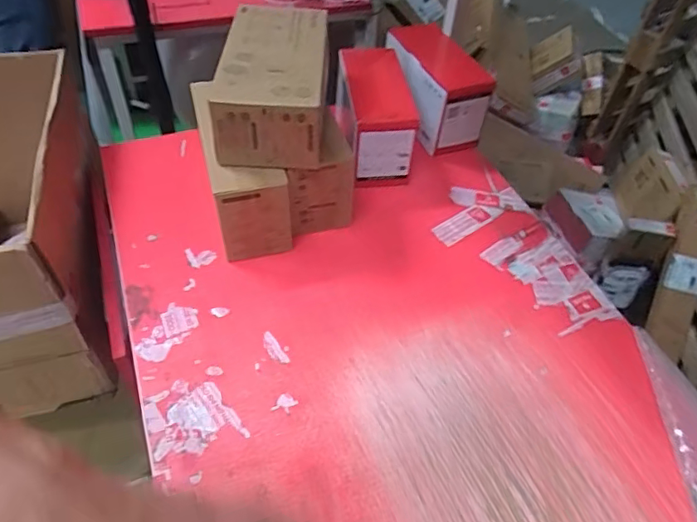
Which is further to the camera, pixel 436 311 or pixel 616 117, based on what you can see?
pixel 616 117

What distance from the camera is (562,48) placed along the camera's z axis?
98.55 inches

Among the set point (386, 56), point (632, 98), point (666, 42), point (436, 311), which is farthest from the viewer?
point (632, 98)

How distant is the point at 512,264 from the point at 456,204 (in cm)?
16.0

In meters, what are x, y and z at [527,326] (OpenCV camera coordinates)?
(0.273, 0.101, 0.822)

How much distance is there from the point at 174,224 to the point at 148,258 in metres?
0.097

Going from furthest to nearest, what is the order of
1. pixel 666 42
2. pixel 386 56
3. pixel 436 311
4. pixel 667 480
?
1. pixel 666 42
2. pixel 386 56
3. pixel 436 311
4. pixel 667 480

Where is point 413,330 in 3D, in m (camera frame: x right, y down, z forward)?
(0.095, 0.101, 0.788)

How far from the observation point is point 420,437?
0.692m

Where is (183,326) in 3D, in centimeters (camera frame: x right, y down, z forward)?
(-24.1, 9.5, 78.7)

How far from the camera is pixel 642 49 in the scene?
86.83 inches

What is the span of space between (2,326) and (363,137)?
2.039 ft

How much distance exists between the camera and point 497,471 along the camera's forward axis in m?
0.669

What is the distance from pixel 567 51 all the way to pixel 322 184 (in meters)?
2.069

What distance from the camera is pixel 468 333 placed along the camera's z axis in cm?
79.6

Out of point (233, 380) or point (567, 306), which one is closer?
point (233, 380)

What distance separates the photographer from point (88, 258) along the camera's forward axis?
4.116 feet

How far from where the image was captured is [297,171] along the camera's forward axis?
0.813 meters

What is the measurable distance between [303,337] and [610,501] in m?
0.442

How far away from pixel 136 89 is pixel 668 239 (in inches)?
94.30

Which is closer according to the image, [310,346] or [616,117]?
[310,346]

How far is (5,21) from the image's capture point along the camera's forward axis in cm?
162.1

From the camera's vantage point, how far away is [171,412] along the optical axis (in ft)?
2.296
